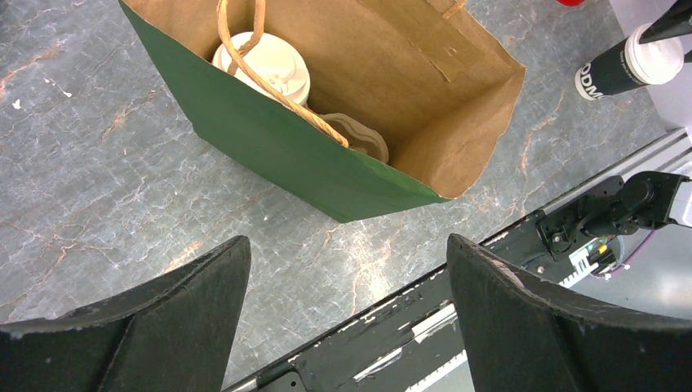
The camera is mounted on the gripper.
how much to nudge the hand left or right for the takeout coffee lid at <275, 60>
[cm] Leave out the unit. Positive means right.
-6.7
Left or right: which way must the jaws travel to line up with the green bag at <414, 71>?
right
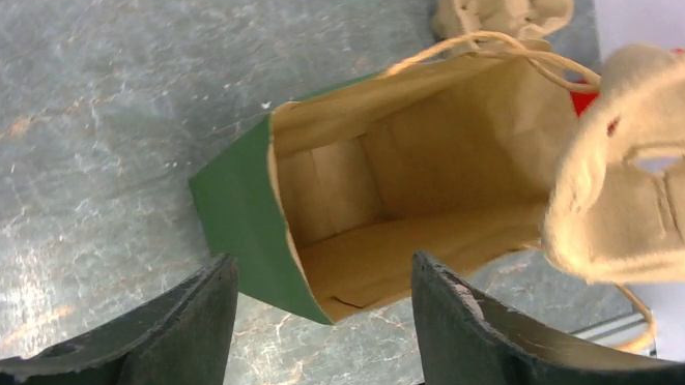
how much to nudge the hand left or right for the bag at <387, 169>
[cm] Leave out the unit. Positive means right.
7.0
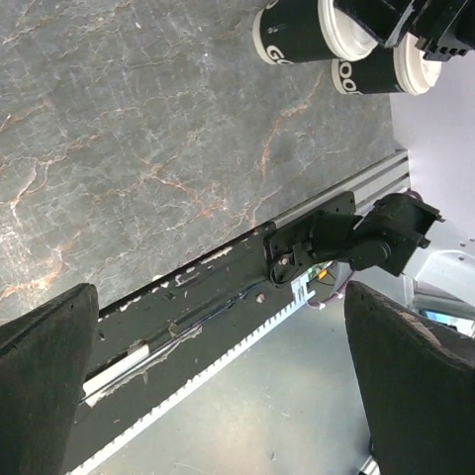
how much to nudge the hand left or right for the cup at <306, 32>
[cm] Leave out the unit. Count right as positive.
8.5
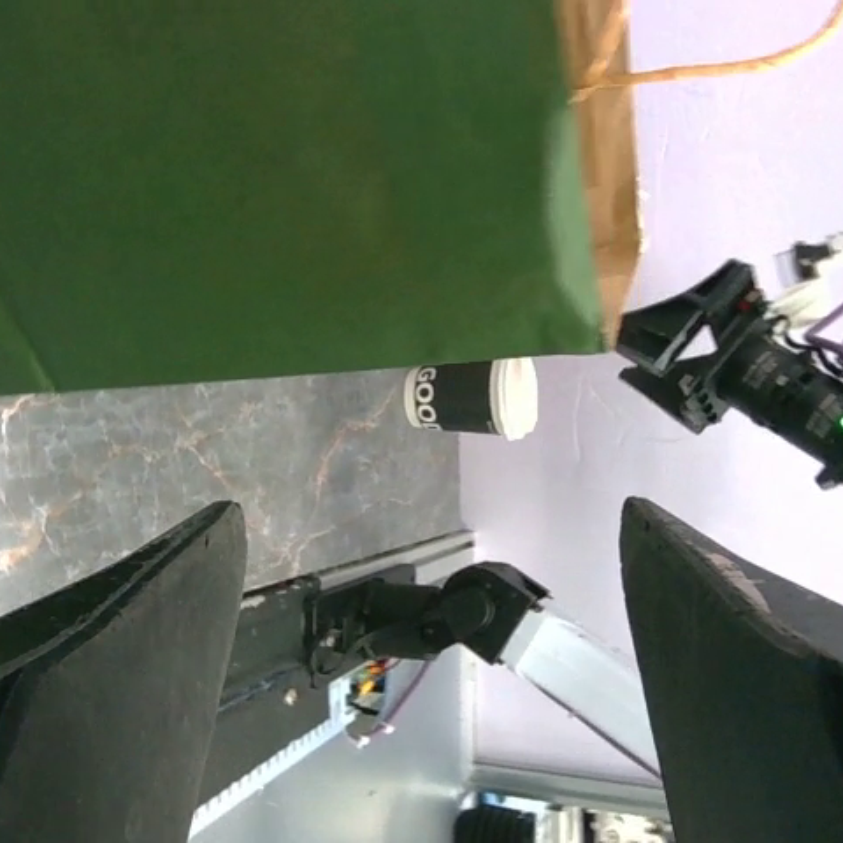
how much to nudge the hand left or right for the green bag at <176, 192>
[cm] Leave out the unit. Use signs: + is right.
-7.3
